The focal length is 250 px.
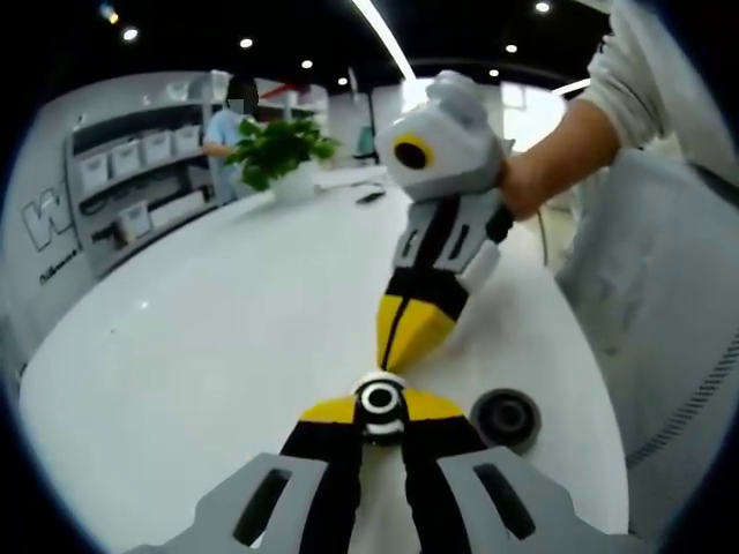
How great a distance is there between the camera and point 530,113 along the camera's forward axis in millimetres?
3341

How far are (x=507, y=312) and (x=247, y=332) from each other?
0.238 m

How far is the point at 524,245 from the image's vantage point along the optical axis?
0.313 m

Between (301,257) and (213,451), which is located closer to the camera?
(213,451)

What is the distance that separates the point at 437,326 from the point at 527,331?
0.101 m

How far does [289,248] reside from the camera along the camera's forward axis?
0.373 metres

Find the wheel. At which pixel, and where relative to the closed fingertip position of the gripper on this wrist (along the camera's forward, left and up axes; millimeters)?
(380, 398), offset (11, 1, -7)

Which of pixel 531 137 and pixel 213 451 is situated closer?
pixel 213 451

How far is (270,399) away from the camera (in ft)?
0.465

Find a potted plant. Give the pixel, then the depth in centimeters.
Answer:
(283, 143), 58.0 centimeters

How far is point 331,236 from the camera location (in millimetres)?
398

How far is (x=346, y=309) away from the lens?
0.731 ft

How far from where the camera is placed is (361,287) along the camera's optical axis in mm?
252

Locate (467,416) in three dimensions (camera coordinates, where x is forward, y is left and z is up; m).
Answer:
(0.122, -0.054, -0.079)

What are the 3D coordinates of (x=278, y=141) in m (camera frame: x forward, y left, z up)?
(0.571, 0.273, 0.398)

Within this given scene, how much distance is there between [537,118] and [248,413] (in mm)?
5787

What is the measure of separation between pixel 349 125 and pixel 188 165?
11.676ft

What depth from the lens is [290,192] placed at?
2.276ft

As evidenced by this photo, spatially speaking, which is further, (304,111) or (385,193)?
(304,111)
